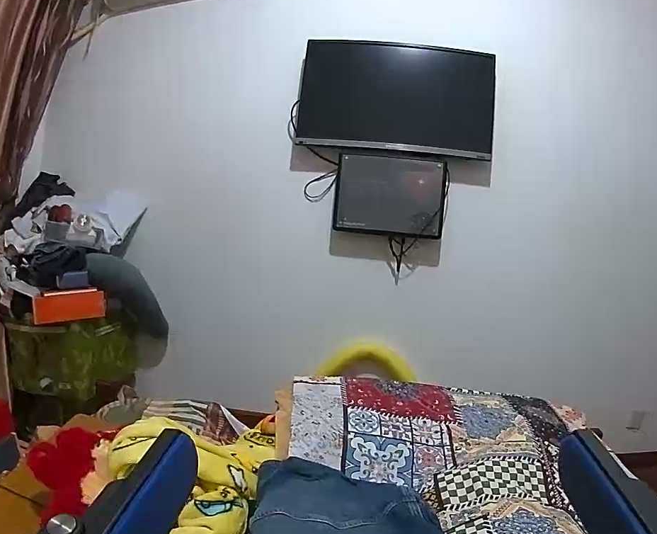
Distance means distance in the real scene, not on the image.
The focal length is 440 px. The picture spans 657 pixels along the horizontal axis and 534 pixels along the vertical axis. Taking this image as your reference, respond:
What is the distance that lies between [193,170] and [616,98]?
5.805ft

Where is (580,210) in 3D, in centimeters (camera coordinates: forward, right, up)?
(149.6, 97.8, 24.3)

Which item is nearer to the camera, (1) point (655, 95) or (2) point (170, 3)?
(1) point (655, 95)

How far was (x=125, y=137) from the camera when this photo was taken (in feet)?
5.519

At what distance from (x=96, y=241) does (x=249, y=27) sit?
3.407 feet

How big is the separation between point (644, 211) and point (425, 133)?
988 mm

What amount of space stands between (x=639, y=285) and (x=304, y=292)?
1.394 meters

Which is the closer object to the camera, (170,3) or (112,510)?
(112,510)

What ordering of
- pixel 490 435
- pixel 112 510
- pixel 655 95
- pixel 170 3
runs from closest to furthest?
pixel 112 510, pixel 490 435, pixel 655 95, pixel 170 3

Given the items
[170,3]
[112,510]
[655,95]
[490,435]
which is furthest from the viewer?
[170,3]

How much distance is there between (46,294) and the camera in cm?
121.9

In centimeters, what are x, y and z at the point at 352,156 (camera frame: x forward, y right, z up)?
(151.4, 8.1, 39.5)

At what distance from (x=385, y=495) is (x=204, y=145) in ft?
4.892

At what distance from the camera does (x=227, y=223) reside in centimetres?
165.6

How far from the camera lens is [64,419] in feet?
4.459

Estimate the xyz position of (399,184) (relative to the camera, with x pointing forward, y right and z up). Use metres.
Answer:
(1.500, 0.246, 0.293)

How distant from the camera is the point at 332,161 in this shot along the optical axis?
1596 mm

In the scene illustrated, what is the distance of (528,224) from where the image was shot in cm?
152.5

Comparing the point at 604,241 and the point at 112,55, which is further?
the point at 112,55

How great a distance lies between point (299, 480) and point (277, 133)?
134.6 centimetres

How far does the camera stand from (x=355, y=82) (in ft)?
4.936

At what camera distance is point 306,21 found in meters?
1.567

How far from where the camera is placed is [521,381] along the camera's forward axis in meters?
1.572
